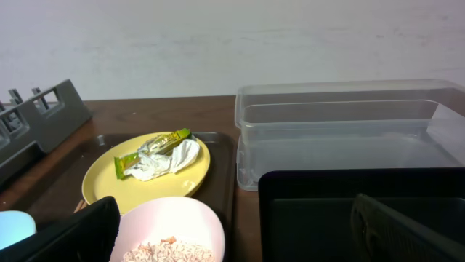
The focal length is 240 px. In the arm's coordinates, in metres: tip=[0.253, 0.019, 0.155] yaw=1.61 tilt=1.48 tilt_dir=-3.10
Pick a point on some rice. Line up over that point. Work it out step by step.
Rice: pixel (173, 250)
Going straight down, the gripper lands: below the picture
Error right in the picture ~ -0.076 m
Error up in the picture ~ 0.088 m
Picture right, in the arm's axes = (cos(yaw), sin(yaw)) = (cos(1.61), sin(1.61)) = (-0.039, 0.999)
Picture up, in the arm's axes = (-sin(yaw), cos(yaw)) = (-0.999, -0.039)
Move = error right * picture right + error up * picture up = -0.076 * (-0.039, 0.999) + 0.088 * (-0.999, -0.039) = (-0.085, -0.079) m
New position = tip + move = (0.253, 0.019) + (-0.085, -0.079) = (0.168, -0.060) m
Length of the move = sqrt((-0.085)**2 + (-0.079)**2) = 0.116 m
Lined up before the move (within 0.02 m)? 0.116 >= 0.02, so no
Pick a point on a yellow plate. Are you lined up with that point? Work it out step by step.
Yellow plate: pixel (131, 191)
Going straight down, the gripper lands: below the picture
Error right in the picture ~ -0.157 m
Error up in the picture ~ 0.183 m
Picture right, in the arm's axes = (cos(yaw), sin(yaw)) = (cos(1.61), sin(1.61)) = (-0.039, 0.999)
Picture up, in the arm's axes = (-sin(yaw), cos(yaw)) = (-0.999, -0.039)
Move = error right * picture right + error up * picture up = -0.157 * (-0.039, 0.999) + 0.183 * (-0.999, -0.039) = (-0.177, -0.164) m
New position = tip + move = (0.253, 0.019) + (-0.177, -0.164) = (0.076, -0.145) m
Length of the move = sqrt((-0.177)**2 + (-0.164)**2) = 0.241 m
Lined up (within 0.02 m)? 0.241 >= 0.02, so no
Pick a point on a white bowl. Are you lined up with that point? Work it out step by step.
White bowl: pixel (176, 217)
Going straight down, the gripper lands: below the picture
Error right in the picture ~ -0.074 m
Error up in the picture ~ 0.118 m
Picture right, in the arm's axes = (cos(yaw), sin(yaw)) = (cos(1.61), sin(1.61)) = (-0.039, 0.999)
Picture up, in the arm's axes = (-sin(yaw), cos(yaw)) = (-0.999, -0.039)
Move = error right * picture right + error up * picture up = -0.074 * (-0.039, 0.999) + 0.118 * (-0.999, -0.039) = (-0.115, -0.079) m
New position = tip + move = (0.253, 0.019) + (-0.115, -0.079) = (0.138, -0.060) m
Length of the move = sqrt((-0.115)**2 + (-0.079)**2) = 0.140 m
Lined up (within 0.02 m)? 0.140 >= 0.02, so no
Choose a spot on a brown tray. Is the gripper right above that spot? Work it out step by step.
Brown tray: pixel (49, 202)
Going straight down, the gripper lands: below the picture
Error right in the picture ~ -0.275 m
Error up in the picture ~ 0.172 m
Picture right, in the arm's axes = (cos(yaw), sin(yaw)) = (cos(1.61), sin(1.61)) = (-0.039, 0.999)
Picture up, in the arm's axes = (-sin(yaw), cos(yaw)) = (-0.999, -0.039)
Move = error right * picture right + error up * picture up = -0.275 * (-0.039, 0.999) + 0.172 * (-0.999, -0.039) = (-0.161, -0.281) m
New position = tip + move = (0.253, 0.019) + (-0.161, -0.281) = (0.092, -0.262) m
Length of the move = sqrt((-0.161)**2 + (-0.281)**2) = 0.324 m
Lined up (within 0.02 m)? 0.324 >= 0.02, so no
